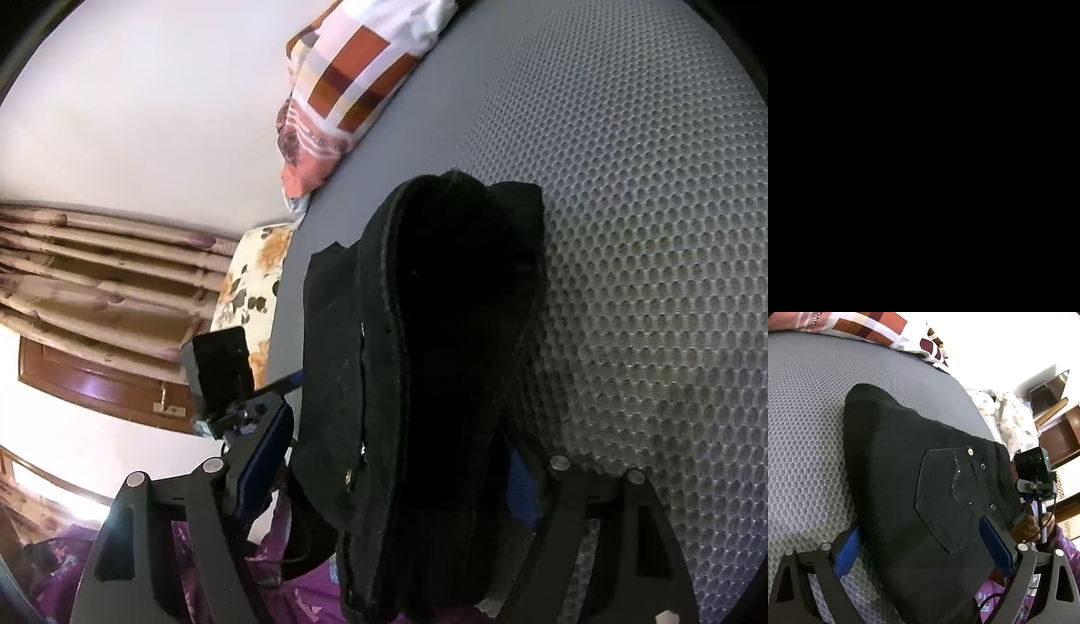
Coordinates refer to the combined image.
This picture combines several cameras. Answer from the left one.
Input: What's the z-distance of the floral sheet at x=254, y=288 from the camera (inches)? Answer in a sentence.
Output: The camera is 37.3in from the floral sheet at x=254, y=288.
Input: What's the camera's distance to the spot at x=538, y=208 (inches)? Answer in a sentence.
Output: It's 4.5in away.
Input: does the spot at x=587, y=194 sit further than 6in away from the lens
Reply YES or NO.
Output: NO.
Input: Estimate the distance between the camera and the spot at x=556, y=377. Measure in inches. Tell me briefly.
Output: About 4.0in from the camera.
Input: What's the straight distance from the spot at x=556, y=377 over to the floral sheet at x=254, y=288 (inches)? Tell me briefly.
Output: Around 39.5in, point to point.
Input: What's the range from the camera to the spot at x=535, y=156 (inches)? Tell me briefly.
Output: Estimated at 4.8in.
